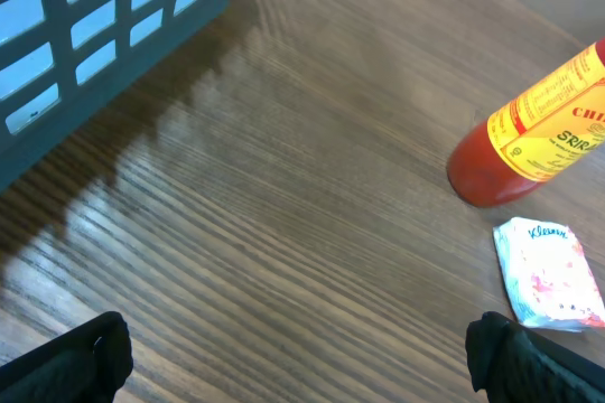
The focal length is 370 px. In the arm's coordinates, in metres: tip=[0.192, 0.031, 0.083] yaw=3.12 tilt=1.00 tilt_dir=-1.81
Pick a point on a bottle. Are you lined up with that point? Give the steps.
Bottle: at (586, 101)
Spot straight below the gripper: (237, 363)
Gap right in the picture ≈ 0.161 m
Gap up in the picture ≈ 0.130 m
Picture right, in the arm's axes = (cos(yaw), sin(yaw)) = (cos(3.12), sin(3.12)) = (-1.000, 0.022)
Picture up, in the arm's axes = (-sin(yaw), cos(yaw)) = (-0.022, -1.000)
Move = gap right · picture right + gap up · picture up = 0.161 · (-1.000, 0.022) + 0.130 · (-0.022, -1.000) = (-0.164, -0.126) m
Goal = tip + move = (0.192, 0.031) + (-0.164, -0.126) = (0.028, -0.095) m
Distance to move = √((-0.164)² + (-0.126)²) = 0.207 m
Lined up (within 0.02 m)? 0.207 ≥ 0.02, so no
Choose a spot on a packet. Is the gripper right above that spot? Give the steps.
Packet: at (551, 287)
Spot straight below the gripper: (237, 363)
Gap right in the picture ≈ 0.197 m
Gap up in the picture ≈ 0.050 m
Picture right, in the arm's axes = (cos(yaw), sin(yaw)) = (cos(3.12), sin(3.12)) = (-1.000, 0.022)
Picture up, in the arm's axes = (-sin(yaw), cos(yaw)) = (-0.022, -1.000)
Move = gap right · picture right + gap up · picture up = 0.197 · (-1.000, 0.022) + 0.050 · (-0.022, -1.000) = (-0.198, -0.046) m
Goal = tip + move = (0.192, 0.031) + (-0.198, -0.046) = (-0.006, -0.015) m
Distance to move = √((-0.198)² + (-0.046)²) = 0.203 m
Lined up (within 0.02 m)? 0.203 ≥ 0.02, so no
